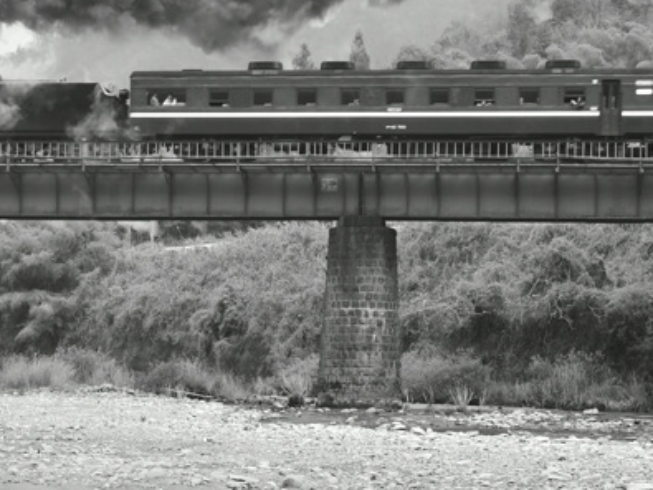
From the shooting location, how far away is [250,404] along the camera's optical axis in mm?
51420

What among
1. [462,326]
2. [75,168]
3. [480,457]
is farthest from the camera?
[462,326]

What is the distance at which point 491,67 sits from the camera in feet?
178

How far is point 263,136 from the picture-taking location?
53.1m

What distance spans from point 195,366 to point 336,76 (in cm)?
1849

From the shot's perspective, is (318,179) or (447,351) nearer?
(318,179)

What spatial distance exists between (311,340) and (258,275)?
25.2ft

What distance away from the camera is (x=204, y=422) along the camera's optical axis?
3615cm

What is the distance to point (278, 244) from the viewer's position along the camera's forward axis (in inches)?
3109

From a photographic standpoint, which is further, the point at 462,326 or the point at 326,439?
the point at 462,326

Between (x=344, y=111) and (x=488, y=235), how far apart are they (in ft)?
78.3

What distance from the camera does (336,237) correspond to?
53.7 meters

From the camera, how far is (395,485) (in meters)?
23.2

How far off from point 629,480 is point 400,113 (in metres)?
30.7

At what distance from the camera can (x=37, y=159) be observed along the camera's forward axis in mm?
53125

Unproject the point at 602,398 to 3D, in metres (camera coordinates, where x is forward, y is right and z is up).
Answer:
(57.59, 10.84, -6.00)

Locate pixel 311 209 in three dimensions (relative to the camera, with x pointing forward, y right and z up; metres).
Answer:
(52.86, -0.53, 1.25)

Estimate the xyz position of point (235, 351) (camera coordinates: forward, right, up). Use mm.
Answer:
(69182, -4285, -5019)

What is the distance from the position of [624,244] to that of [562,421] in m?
26.6

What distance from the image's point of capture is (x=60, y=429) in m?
31.9

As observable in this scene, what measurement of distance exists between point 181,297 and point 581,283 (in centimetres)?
2092

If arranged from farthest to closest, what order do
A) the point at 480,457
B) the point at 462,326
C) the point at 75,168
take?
the point at 462,326, the point at 75,168, the point at 480,457
